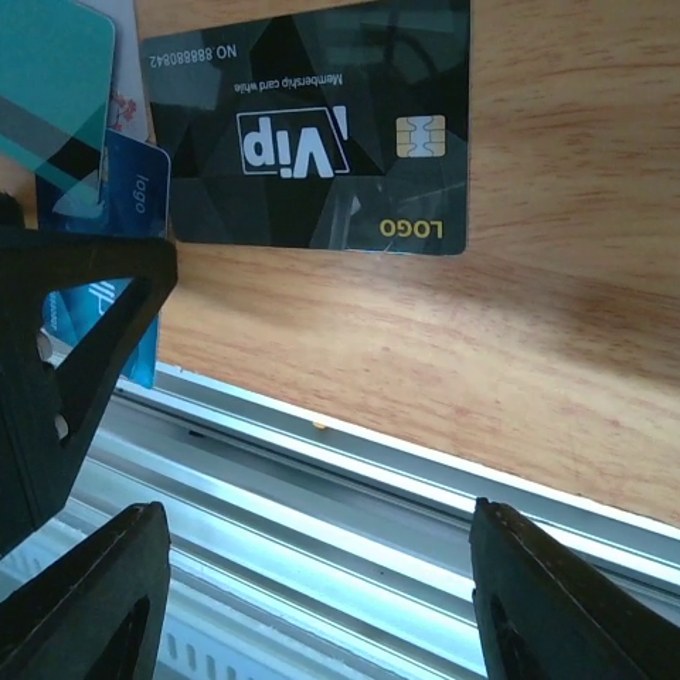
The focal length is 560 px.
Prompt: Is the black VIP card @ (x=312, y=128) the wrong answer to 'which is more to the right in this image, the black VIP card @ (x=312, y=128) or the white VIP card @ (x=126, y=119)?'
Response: No.

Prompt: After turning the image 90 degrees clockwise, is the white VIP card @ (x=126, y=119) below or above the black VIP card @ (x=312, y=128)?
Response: Above.

